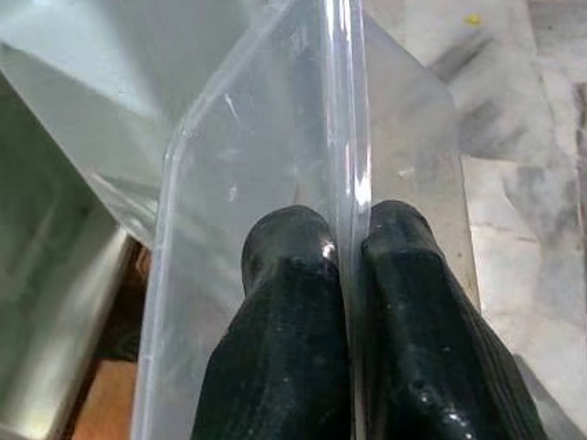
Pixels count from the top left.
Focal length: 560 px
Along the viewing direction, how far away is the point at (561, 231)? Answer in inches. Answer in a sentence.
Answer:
Relative to the camera, the point at (561, 231) sits at a depth of 39.2 in.
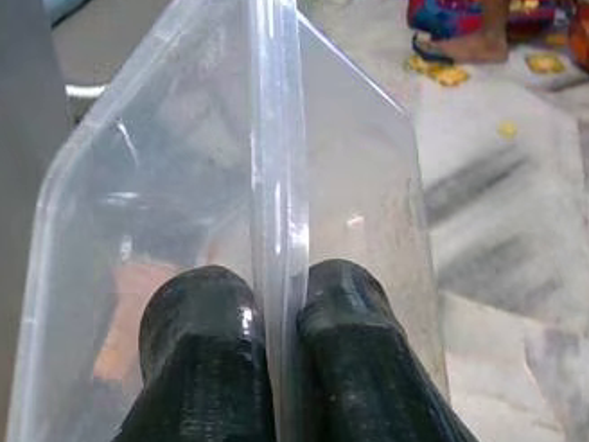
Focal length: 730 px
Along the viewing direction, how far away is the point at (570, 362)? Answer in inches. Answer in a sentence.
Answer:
Relative to the camera, the point at (570, 362) sits at a depth of 43.6 in.
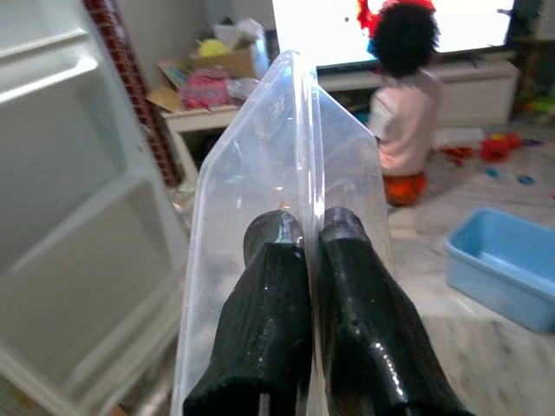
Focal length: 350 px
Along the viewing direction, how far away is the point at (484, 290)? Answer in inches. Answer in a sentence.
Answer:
Relative to the camera, the point at (484, 290) sits at a depth of 38.3 in.
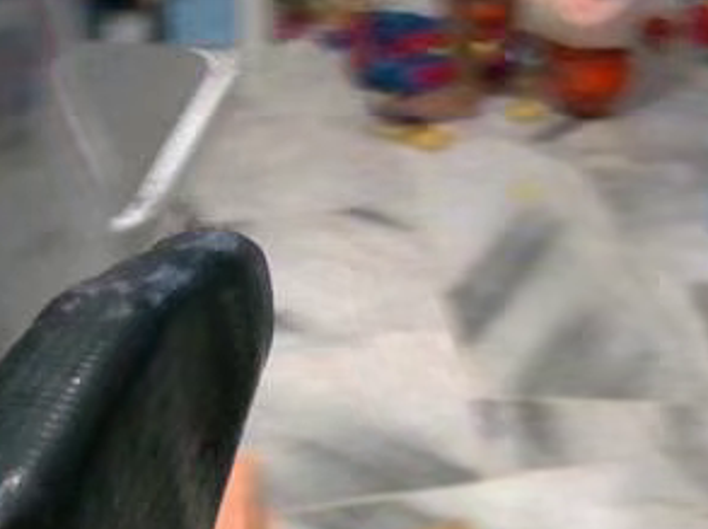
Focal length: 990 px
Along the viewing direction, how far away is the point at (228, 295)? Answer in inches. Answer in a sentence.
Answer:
Relative to the camera, the point at (228, 295) sits at a depth of 3.6 in.
